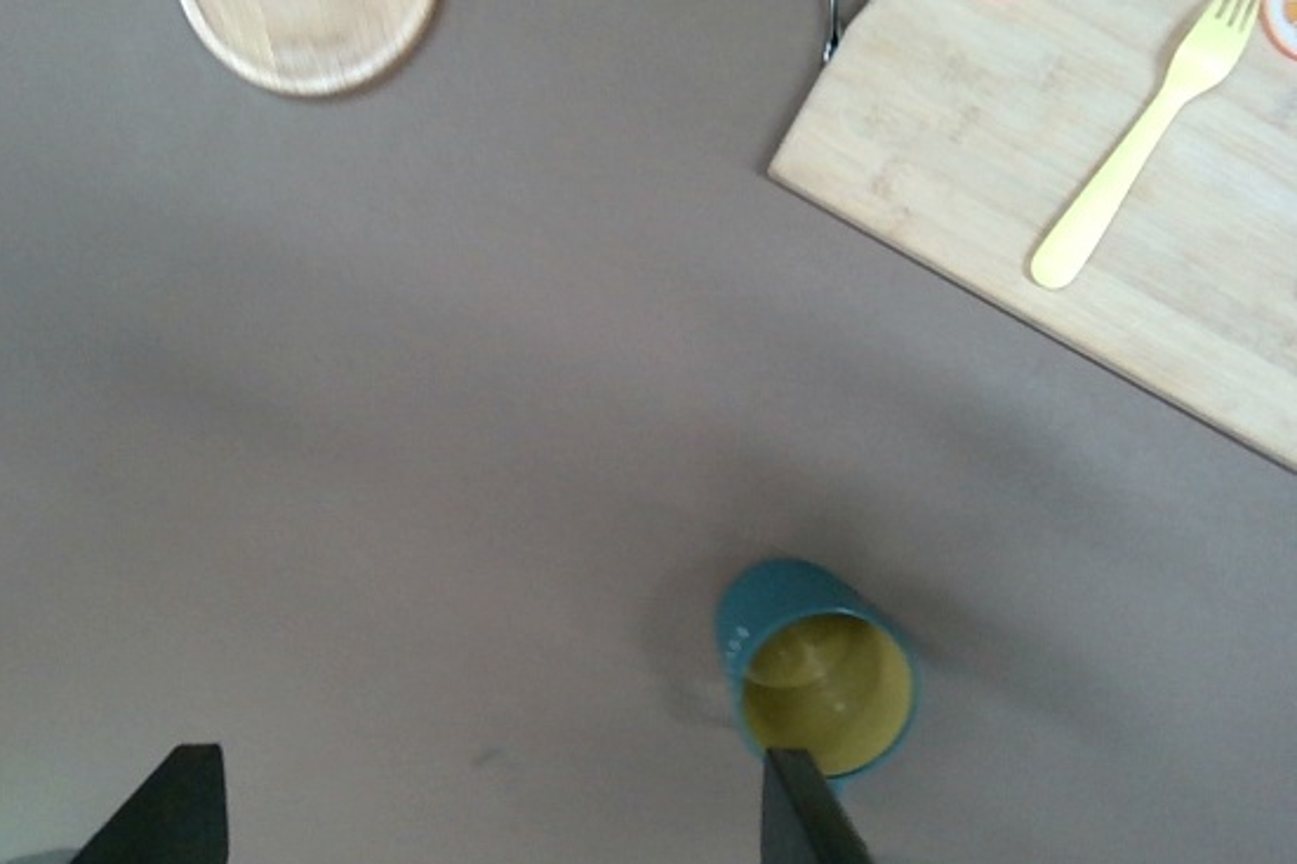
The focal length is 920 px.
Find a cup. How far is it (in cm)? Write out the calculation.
Pixel: (817, 669)
Opposite edges: (788, 560), (848, 773)
Span in pixels = sqrt((848 - 788)^2 + (773 - 560)^2) = 221 px
Actual span: about 11.0 cm
Distance from the camera = focal length * actual span / span in pixels = 920 * 11.0 / 221 = 45.8 cm
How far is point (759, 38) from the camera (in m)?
0.45
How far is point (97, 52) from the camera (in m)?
0.47
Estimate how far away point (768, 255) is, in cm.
46.9
